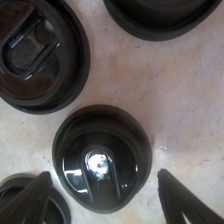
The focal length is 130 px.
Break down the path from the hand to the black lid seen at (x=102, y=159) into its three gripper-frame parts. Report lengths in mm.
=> left 1; up 11; forward 11
